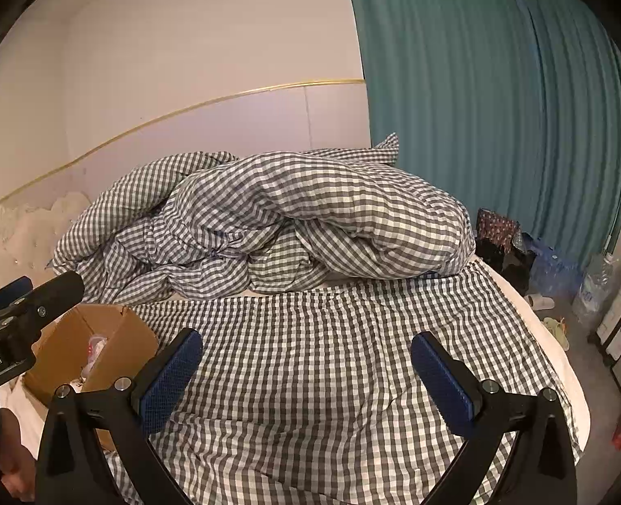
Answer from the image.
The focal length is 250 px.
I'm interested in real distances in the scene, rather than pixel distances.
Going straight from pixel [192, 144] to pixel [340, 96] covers 87.7 centimetres.
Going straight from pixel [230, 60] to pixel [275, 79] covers 29.0 centimetres.
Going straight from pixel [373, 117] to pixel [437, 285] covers 111.5 centimetres.
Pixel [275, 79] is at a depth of 111.4 centimetres.
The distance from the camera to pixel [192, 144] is 124.6 centimetres.
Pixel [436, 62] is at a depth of 108.2 centimetres.
